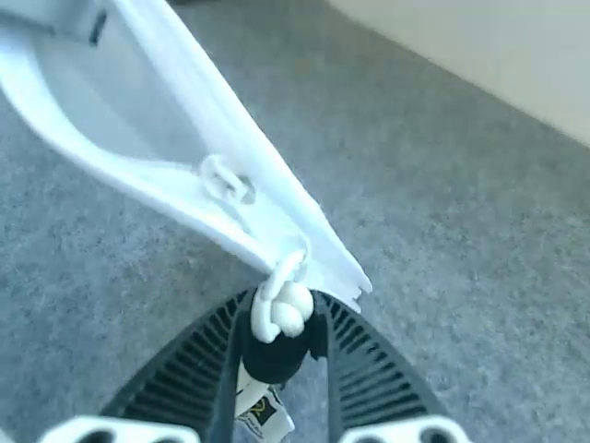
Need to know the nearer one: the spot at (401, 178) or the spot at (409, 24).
spot at (401, 178)
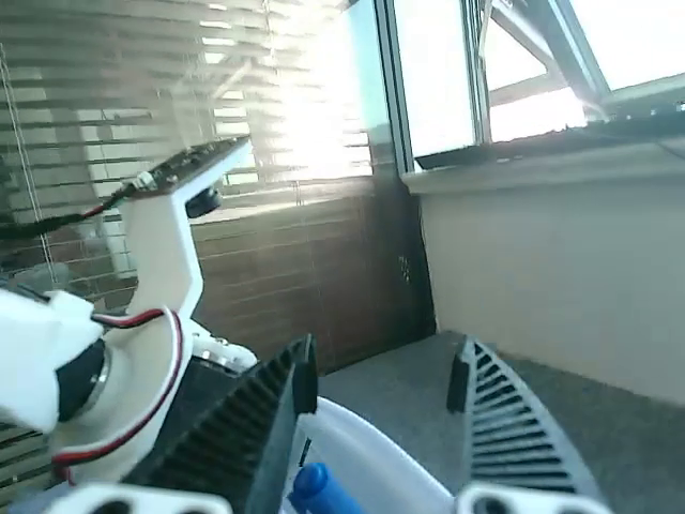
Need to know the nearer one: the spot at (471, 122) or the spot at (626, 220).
spot at (626, 220)
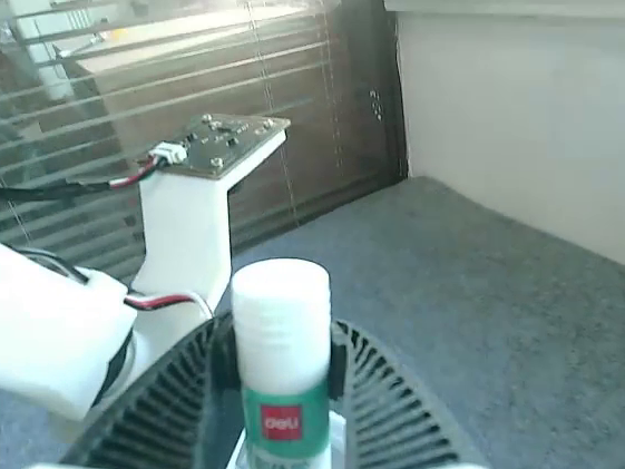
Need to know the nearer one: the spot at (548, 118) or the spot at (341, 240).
spot at (548, 118)
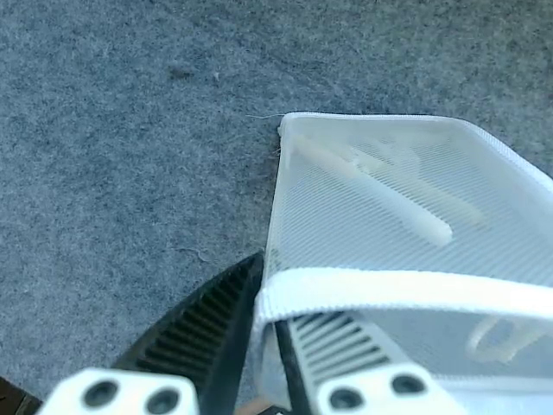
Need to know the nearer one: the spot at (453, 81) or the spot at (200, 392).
spot at (200, 392)
